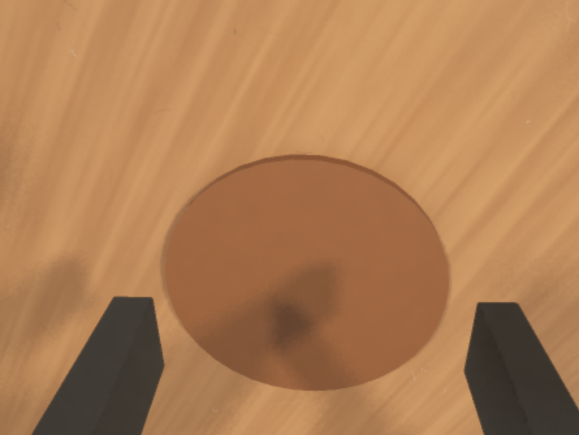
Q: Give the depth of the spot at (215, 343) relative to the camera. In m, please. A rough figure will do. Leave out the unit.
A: 0.19
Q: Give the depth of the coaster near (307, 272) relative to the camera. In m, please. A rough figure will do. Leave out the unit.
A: 0.17
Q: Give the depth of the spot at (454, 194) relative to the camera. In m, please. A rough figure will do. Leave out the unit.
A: 0.16
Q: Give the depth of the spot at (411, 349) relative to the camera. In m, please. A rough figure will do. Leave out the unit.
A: 0.18
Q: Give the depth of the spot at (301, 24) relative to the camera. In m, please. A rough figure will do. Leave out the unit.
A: 0.14
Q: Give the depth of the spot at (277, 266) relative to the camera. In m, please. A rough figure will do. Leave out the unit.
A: 0.17
